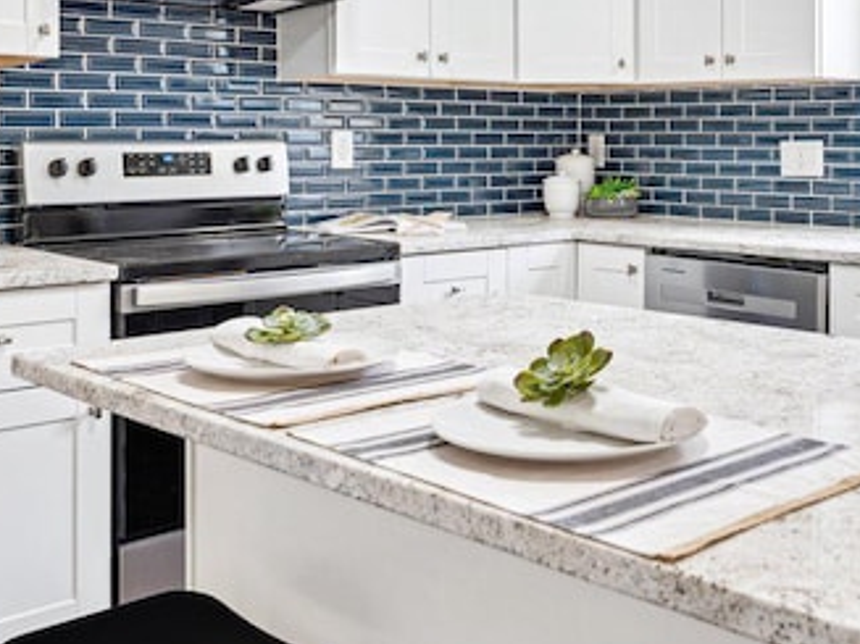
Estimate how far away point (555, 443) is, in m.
1.195
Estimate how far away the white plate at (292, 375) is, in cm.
151.9
